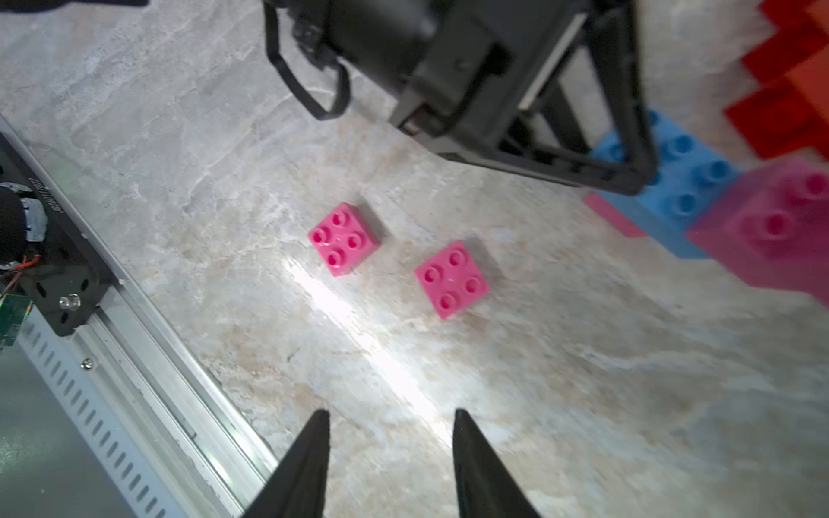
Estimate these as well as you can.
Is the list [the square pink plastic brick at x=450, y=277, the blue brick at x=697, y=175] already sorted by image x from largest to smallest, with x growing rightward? no
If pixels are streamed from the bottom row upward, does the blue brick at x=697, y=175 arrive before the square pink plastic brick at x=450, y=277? no
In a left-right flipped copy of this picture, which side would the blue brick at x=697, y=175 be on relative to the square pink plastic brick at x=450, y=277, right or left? left
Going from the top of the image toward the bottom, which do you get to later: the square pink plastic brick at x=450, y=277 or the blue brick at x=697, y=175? the square pink plastic brick
